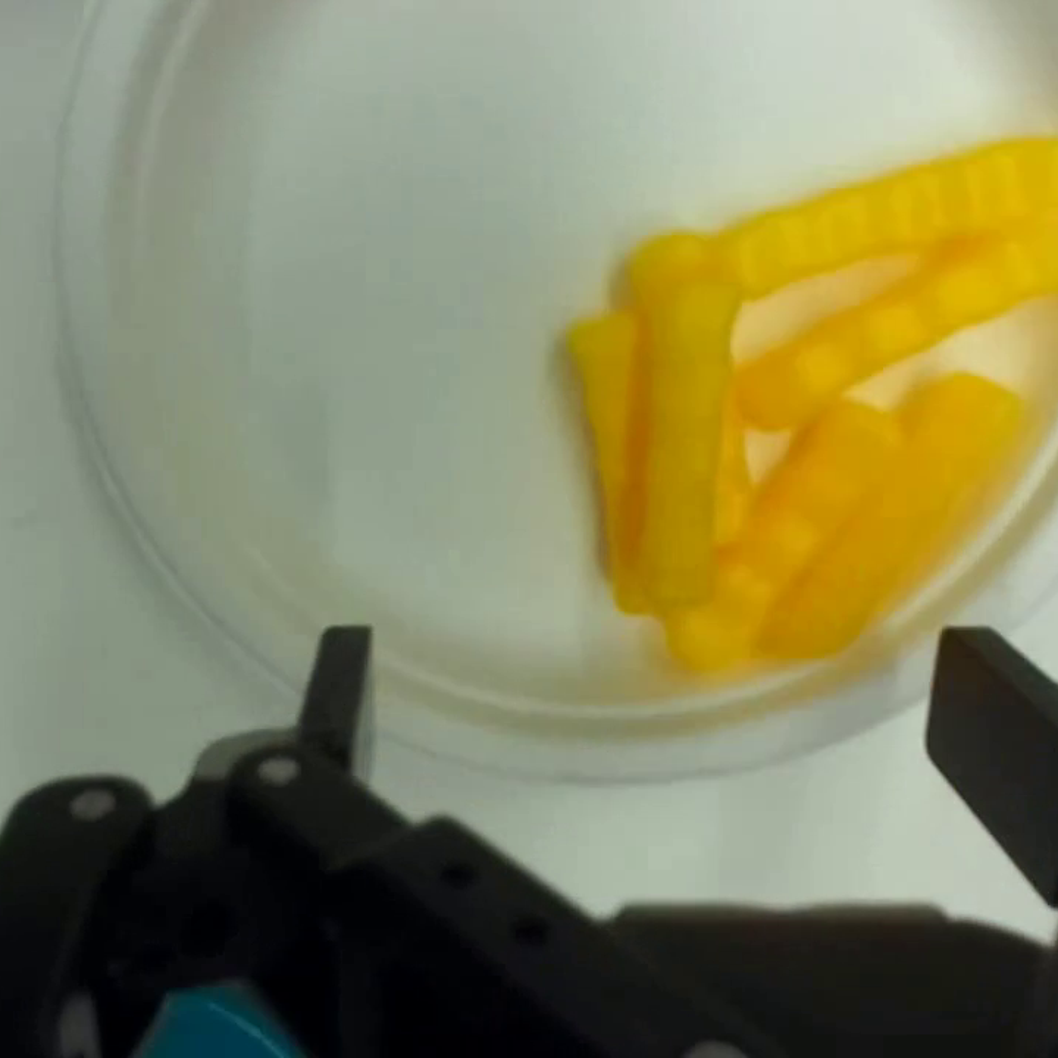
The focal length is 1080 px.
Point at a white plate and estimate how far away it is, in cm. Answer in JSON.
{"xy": [373, 174], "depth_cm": 17.7}
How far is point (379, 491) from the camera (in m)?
0.19
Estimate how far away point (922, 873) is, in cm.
21.3
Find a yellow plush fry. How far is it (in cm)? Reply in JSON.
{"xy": [961, 416], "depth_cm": 17.2}
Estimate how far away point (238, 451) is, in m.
0.19
